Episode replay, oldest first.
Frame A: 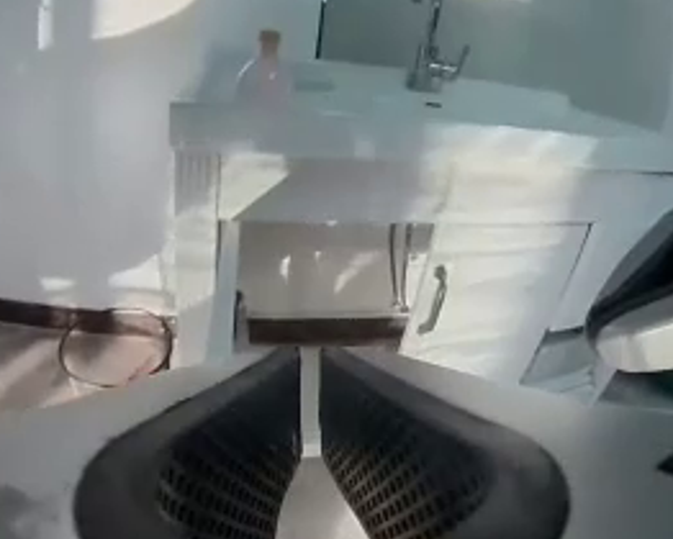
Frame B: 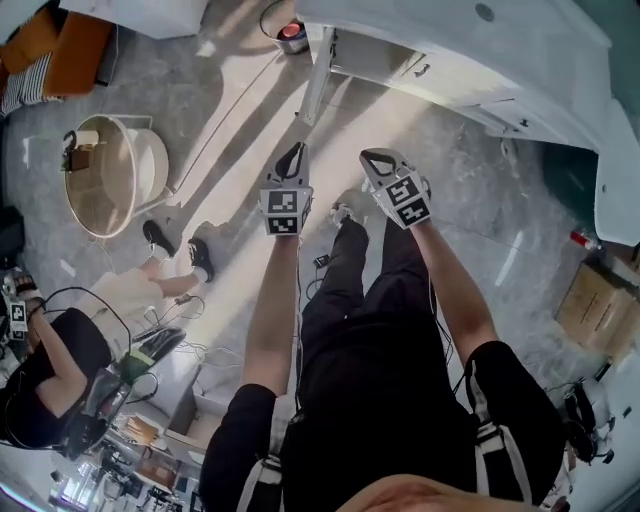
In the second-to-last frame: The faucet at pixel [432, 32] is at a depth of 76 cm.
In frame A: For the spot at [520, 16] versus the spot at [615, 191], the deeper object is the spot at [520, 16].
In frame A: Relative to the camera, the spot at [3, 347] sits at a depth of 95 cm.
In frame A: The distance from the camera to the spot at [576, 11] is 99 cm.
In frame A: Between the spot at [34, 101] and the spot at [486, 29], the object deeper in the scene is the spot at [486, 29].
